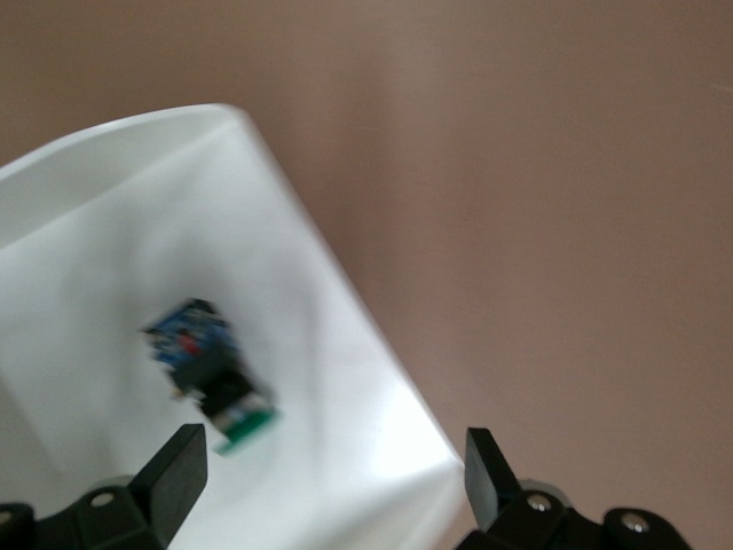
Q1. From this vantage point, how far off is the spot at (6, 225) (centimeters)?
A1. 27 cm

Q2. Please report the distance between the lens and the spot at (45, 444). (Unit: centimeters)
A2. 29 cm

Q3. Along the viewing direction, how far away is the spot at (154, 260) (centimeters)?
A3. 30 cm

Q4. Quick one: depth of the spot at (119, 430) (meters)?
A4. 0.29 m

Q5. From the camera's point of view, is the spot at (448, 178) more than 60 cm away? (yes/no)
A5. no

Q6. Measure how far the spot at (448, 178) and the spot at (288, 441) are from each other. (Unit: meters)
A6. 0.23 m

